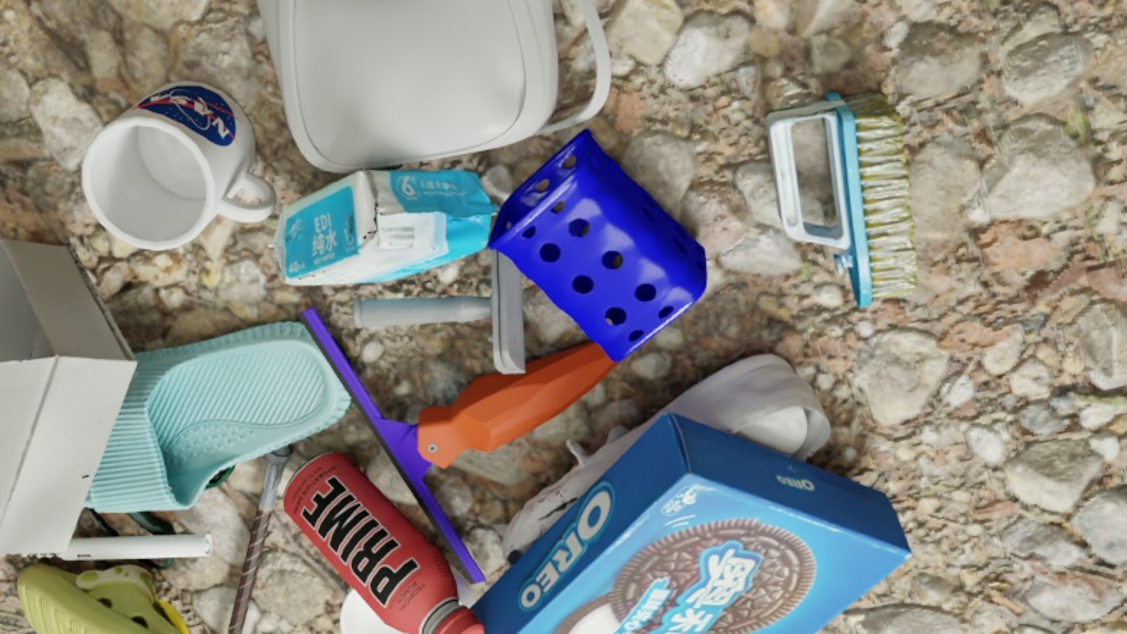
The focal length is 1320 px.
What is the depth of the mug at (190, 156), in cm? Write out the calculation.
Edges: (83, 191), (254, 134)
Physical size across the line of sight ≈ 12.2 cm
Size in pixels = √((254 − 83)² + (191 − 134)²) = 180 px
Depth = focal length × physical size ÷ size in pixels = 1320 × 12.2 ÷ 180 = 89.5 cm
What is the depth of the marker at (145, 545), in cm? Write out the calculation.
Edges: (59, 551), (213, 547)
Physical size across the line of sight ≈ 12.2 cm
Size in pixels = √((213 − 59)² + (551 − 547)²) = 154 px
Depth = focal length × physical size ÷ size in pixels = 1320 × 12.2 ÷ 154 = 104.6 cm
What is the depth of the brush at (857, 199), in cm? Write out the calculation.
Edges: (828, 93), (861, 307)
Physical size across the line of sight ≈ 13.5 cm
Size in pixels = √((861 − 828)² + (307 − 93)²) = 217 px
Depth = focal length × physical size ÷ size in pixels = 1320 × 13.5 ÷ 217 = 82.1 cm
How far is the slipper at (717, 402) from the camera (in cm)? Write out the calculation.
Edges: (505, 532), (829, 421)
Physical size across the line of sight ≈ 23.5 cm
Size in pixels = √((829 − 505)² + (532 − 421)²) = 342 px
Depth = focal length × physical size ÷ size in pixels = 1320 × 23.5 ÷ 342 = 90.7 cm
